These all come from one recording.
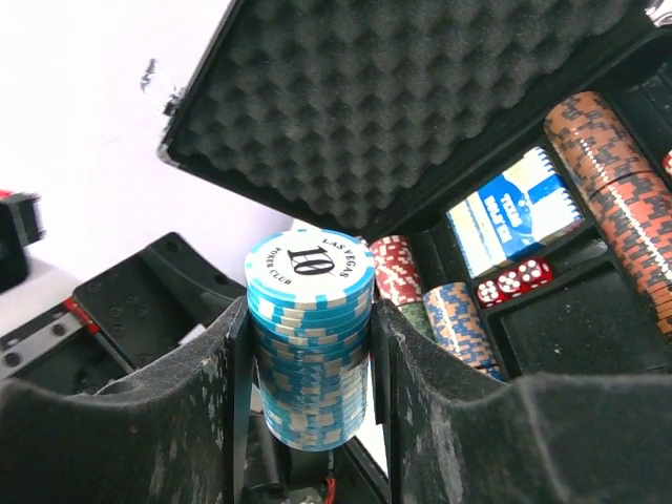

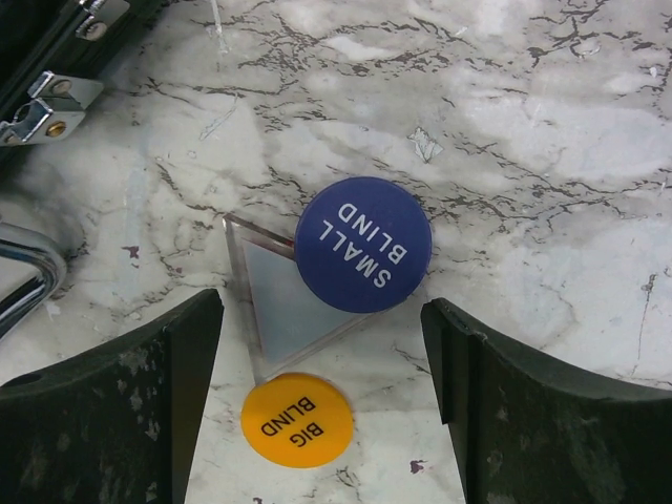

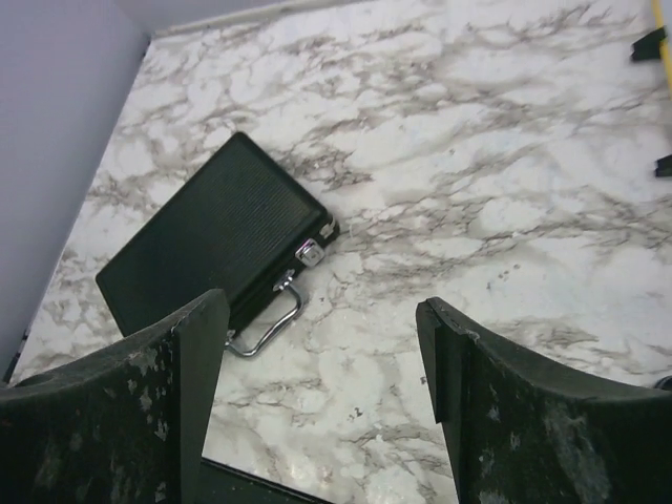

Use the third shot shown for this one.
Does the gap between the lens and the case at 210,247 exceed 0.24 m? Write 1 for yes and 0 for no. 1
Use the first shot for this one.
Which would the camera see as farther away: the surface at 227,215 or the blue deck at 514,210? surface at 227,215
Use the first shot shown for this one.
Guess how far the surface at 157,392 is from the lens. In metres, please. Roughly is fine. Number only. 0.07
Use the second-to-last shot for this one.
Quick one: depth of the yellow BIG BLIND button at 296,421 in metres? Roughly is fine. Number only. 0.18
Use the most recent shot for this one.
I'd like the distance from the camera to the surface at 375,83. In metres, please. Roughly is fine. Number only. 0.59
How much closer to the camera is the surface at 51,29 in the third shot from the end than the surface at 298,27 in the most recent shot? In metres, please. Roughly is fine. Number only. 0.28
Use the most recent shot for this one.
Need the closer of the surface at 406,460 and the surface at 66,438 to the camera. surface at 66,438
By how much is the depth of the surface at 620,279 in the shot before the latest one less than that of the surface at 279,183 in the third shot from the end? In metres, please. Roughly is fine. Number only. 0.22
